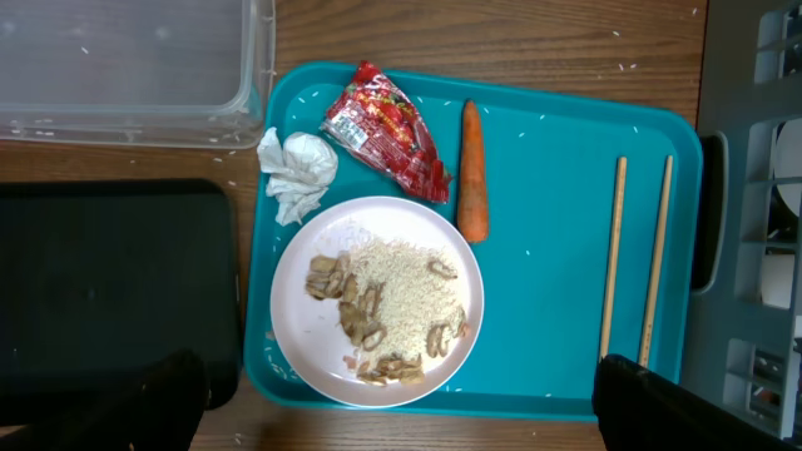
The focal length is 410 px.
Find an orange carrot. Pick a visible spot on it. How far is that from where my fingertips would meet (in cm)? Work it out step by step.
Where the fingertips would meet: at (398, 370), depth ≈ 9.5 cm
Orange carrot: at (471, 207), depth ≈ 35.7 cm
Ahead = object depth - fingertip depth = 35.7 - 9.5 = 26.2 cm
Right of the fingertips ≈ 6.2 cm
Down from the fingertips ≈ -5.1 cm
Distance = √(ahead² + right² + down²) = √(26.2² + 6.2² + (-5.1)²) = 27.4 cm
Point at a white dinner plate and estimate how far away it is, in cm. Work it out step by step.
Pixel: (389, 218)
Edges: (271, 301), (483, 301)
Apparent span = 483 - 271 = 212 px
Actual span ≈ 18.7 cm
Distance = focal length × actual span / apparent span = 410 × 18.7 / 212 = 36.2 cm
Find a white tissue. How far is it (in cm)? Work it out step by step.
Pixel: (298, 167)
Edges: (270, 179), (338, 162)
Apparent span = √((338 - 270)² + (179 - 162)²) = 70 px
Actual span ≈ 5.7 cm
Distance = focal length × actual span / apparent span = 410 × 5.7 / 70 = 33.4 cm
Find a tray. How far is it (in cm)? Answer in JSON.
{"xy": [558, 137], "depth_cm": 38.9}
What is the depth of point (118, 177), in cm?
35.1
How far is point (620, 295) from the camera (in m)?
0.40
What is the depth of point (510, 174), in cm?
38.5
